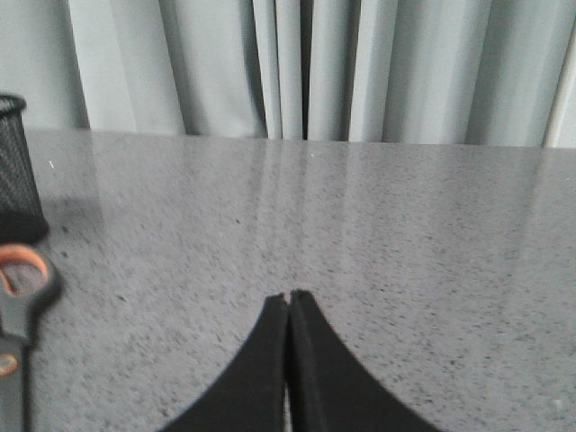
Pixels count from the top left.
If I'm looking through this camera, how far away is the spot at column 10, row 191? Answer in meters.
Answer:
Roughly 0.309 meters.
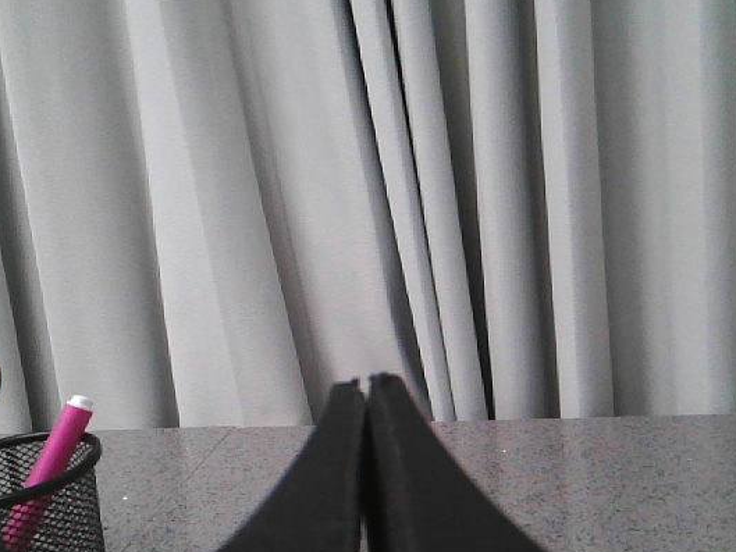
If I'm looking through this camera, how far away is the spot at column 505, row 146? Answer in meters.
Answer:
Roughly 0.595 meters.
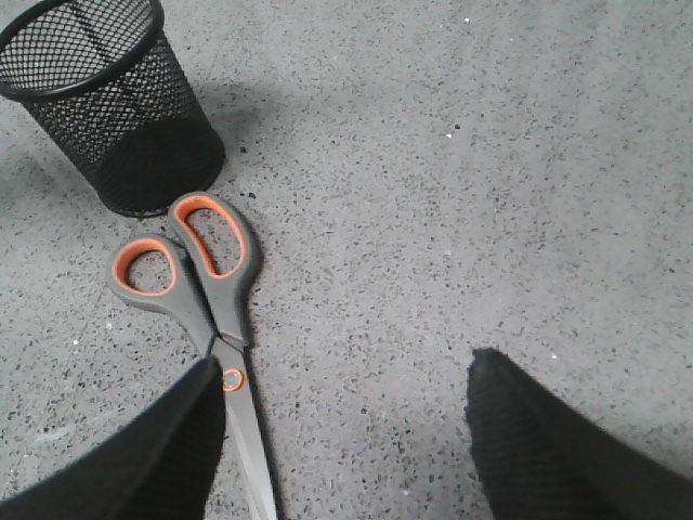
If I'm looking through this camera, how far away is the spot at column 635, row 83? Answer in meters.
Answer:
Roughly 0.320 meters.
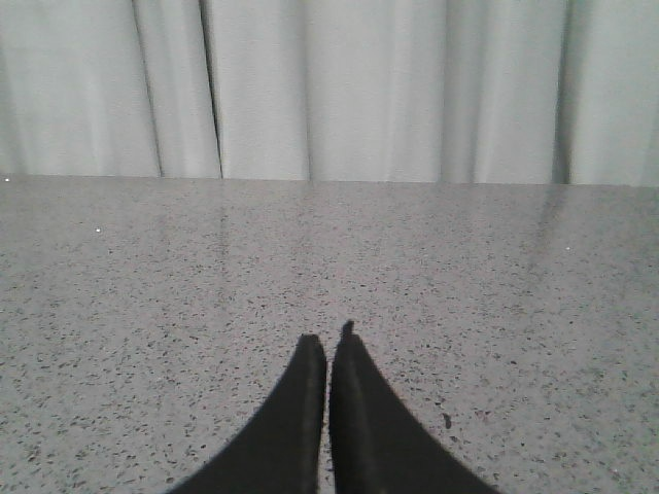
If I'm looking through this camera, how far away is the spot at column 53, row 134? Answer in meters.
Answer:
Roughly 0.622 meters.
